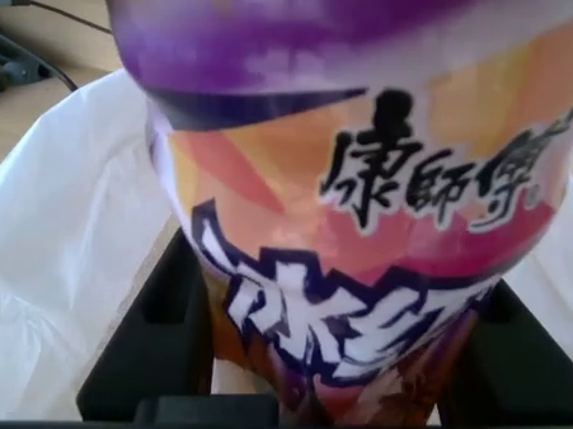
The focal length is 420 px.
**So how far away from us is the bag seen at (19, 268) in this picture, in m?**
0.122 m

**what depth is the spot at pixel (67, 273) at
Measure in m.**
0.141 m

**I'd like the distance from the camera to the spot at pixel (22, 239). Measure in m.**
0.121 m

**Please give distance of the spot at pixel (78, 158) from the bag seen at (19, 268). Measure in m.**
0.037 m

